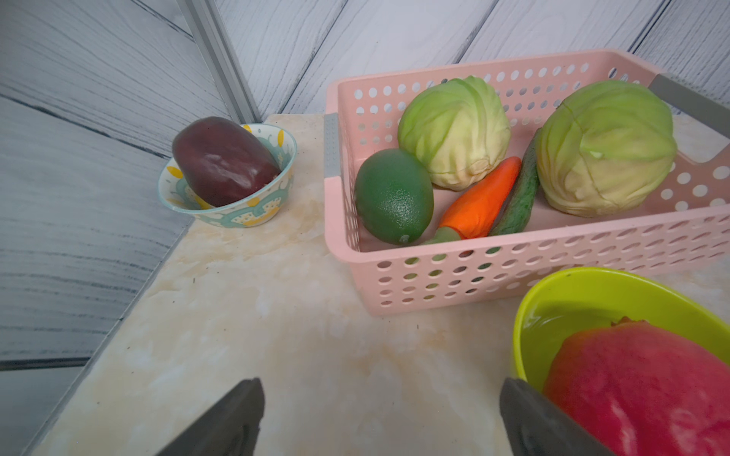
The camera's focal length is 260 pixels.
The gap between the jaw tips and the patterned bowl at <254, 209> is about 17 cm.
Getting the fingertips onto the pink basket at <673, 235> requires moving 16 cm to the right, 3 cm up and 6 cm forward.
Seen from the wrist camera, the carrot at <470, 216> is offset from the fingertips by 8 cm to the right.
